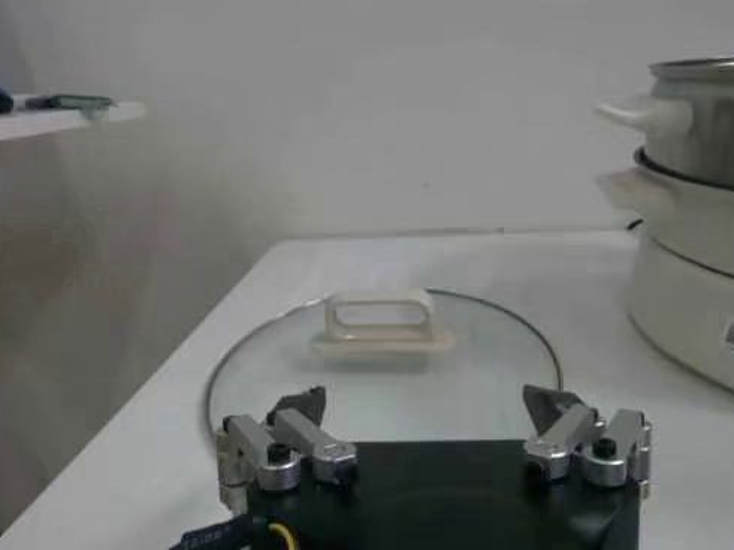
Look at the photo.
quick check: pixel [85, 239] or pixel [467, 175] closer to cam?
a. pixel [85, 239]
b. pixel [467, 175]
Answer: b
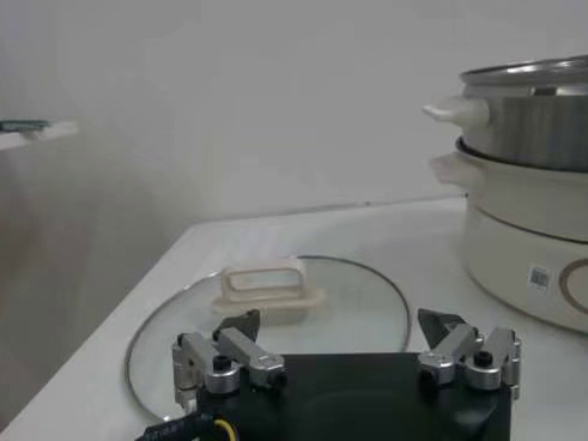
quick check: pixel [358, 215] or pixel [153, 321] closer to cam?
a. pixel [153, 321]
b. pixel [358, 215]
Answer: a
